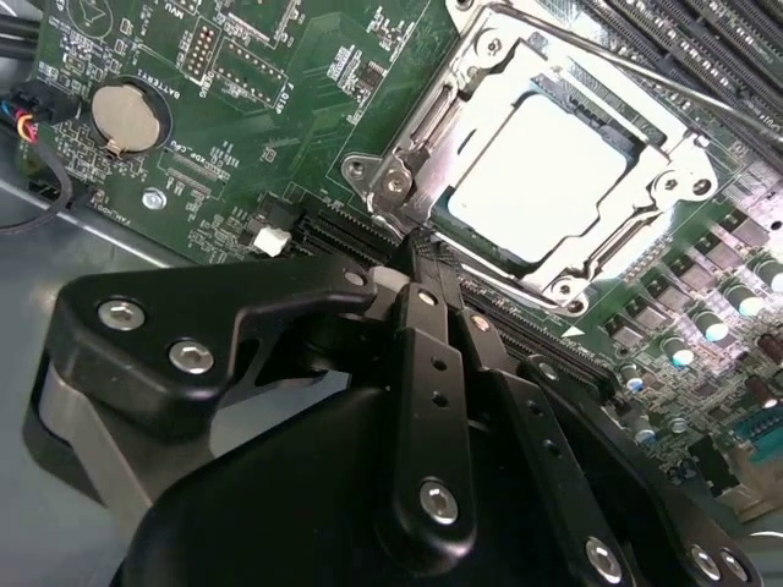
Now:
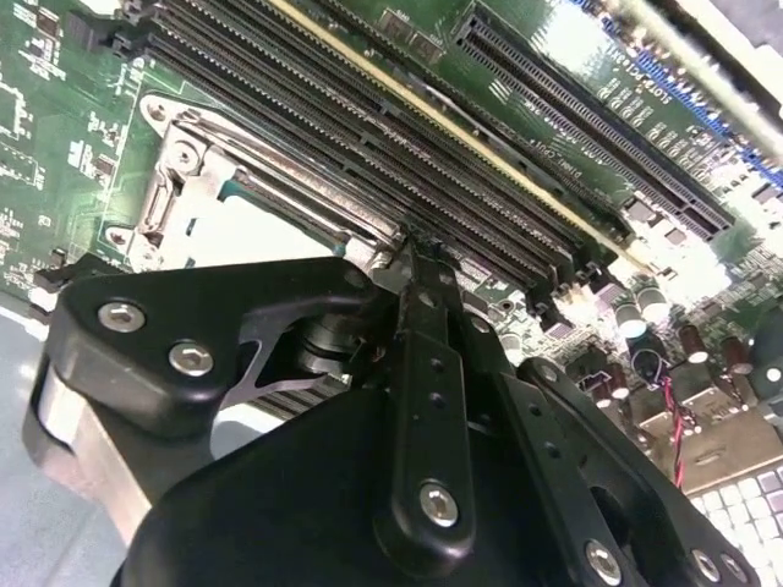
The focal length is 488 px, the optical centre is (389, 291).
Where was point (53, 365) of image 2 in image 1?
on the gripper
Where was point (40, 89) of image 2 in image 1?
out of view
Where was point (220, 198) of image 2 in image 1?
[517, 101]
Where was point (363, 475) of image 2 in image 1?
on the gripper
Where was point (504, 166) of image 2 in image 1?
out of view
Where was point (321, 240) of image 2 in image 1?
[619, 148]
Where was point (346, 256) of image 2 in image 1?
[639, 168]
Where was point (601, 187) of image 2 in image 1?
out of view
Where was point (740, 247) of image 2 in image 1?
out of view
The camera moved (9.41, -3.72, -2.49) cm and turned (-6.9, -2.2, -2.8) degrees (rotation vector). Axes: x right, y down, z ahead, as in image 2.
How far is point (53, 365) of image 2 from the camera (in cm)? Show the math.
Same point in image 1: it moves with the camera, so can't triangulate
Depth ≈ 6.8 cm
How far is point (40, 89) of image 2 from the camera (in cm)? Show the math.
Same point in image 1: out of view, so can't triangulate
Depth ≈ 14.0 cm
